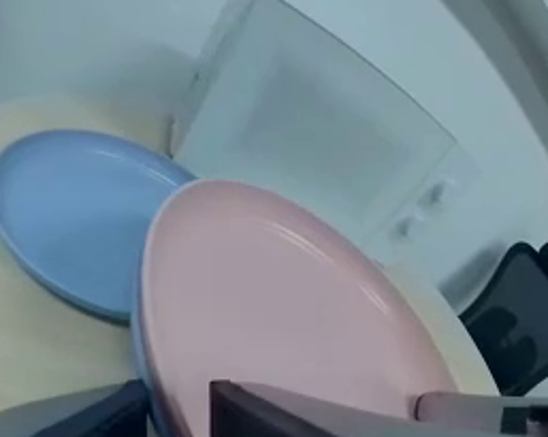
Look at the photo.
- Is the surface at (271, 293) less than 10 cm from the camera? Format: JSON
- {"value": false}
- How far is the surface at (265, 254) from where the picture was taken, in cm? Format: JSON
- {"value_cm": 22.0}
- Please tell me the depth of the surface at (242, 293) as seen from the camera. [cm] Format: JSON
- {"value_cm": 18.6}
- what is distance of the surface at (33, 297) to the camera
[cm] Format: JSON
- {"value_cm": 16.5}
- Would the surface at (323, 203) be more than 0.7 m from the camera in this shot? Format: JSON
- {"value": false}
